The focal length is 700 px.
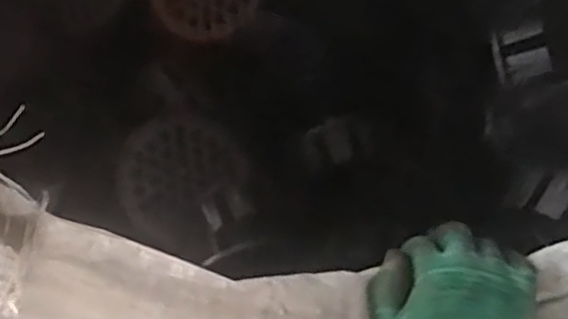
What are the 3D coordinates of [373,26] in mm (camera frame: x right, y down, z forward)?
(83, -126, 691)

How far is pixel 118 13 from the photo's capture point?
0.793 metres

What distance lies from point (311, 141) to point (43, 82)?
0.340 meters

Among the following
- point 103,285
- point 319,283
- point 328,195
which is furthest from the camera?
point 328,195

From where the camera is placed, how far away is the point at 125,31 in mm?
799

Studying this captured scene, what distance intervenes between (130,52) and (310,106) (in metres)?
0.242

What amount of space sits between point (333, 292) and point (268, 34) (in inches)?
12.24

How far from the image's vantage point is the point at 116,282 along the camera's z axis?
1.560ft

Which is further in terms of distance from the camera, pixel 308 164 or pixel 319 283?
pixel 308 164

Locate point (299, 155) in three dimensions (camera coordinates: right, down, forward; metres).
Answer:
(0.014, -0.004, 0.694)

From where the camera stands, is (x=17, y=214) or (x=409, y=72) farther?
(x=409, y=72)

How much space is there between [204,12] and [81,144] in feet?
0.725

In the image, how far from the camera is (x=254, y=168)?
27.79 inches

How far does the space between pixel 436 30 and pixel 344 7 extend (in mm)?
88

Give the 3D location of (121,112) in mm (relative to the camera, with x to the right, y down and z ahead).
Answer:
(-194, -57, 822)

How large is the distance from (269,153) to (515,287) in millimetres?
266

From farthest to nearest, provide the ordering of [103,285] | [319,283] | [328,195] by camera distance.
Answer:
[328,195] > [319,283] > [103,285]

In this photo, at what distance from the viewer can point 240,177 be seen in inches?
27.64

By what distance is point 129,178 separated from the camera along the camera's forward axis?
68.8 centimetres

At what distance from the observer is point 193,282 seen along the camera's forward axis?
479 mm

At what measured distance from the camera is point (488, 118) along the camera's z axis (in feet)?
2.285

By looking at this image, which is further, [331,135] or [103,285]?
[331,135]

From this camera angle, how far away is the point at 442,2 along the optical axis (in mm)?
688
